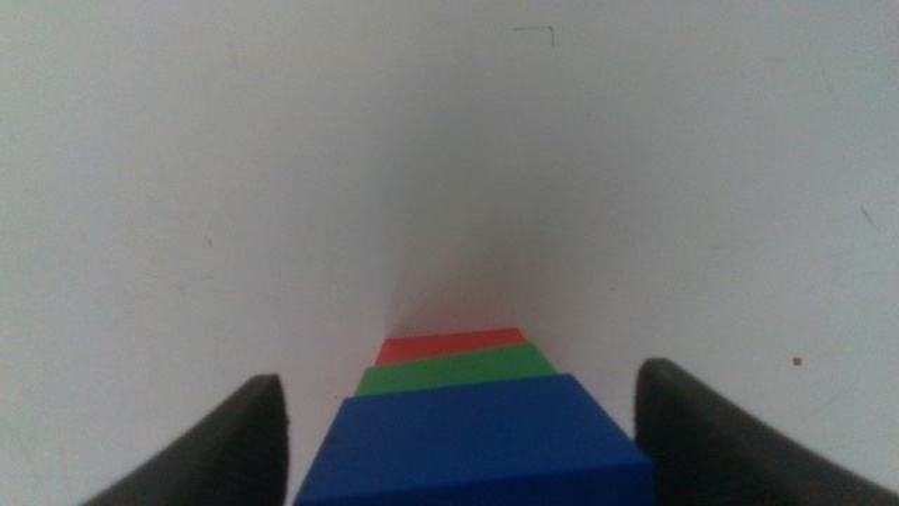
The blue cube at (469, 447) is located 0.6 cm from the end effector's fingertips.
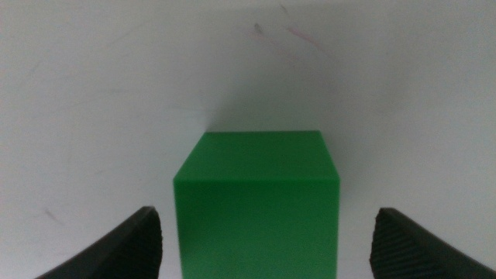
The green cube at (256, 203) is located 1.1 cm from the end effector's fingertips.
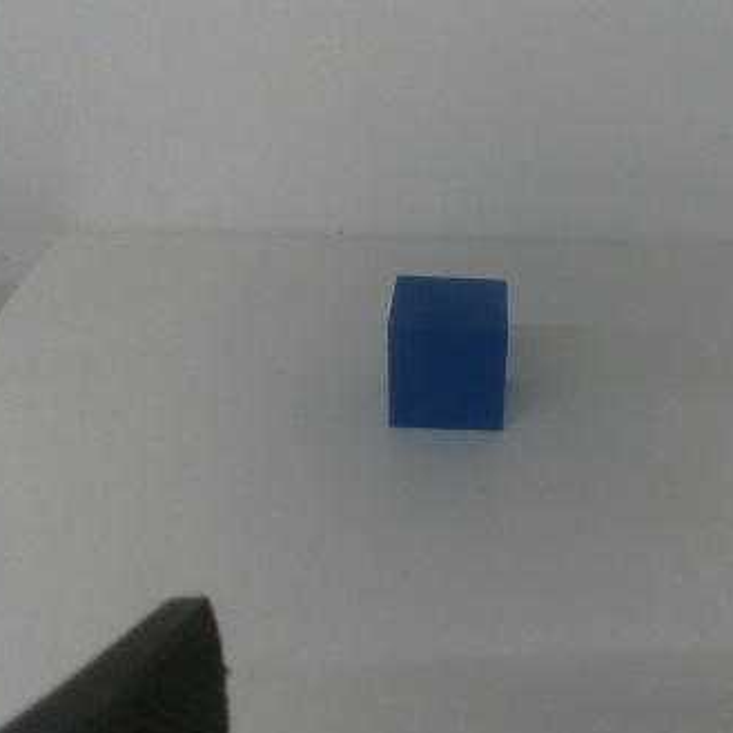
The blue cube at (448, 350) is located 30.2 cm from the end effector's fingertips.
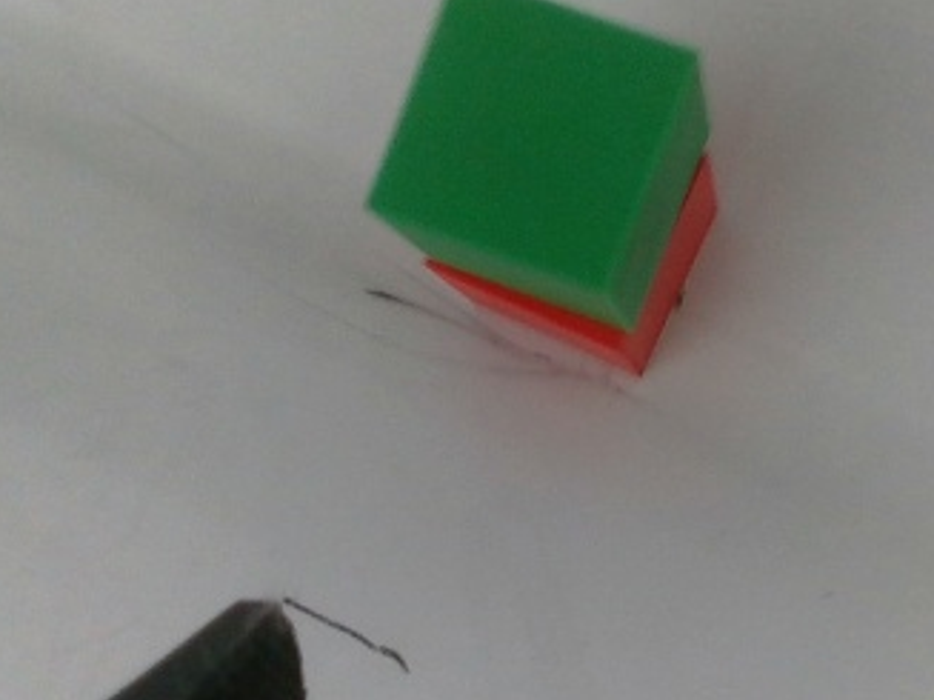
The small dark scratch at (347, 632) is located 25.0 cm from the end effector's fingertips.
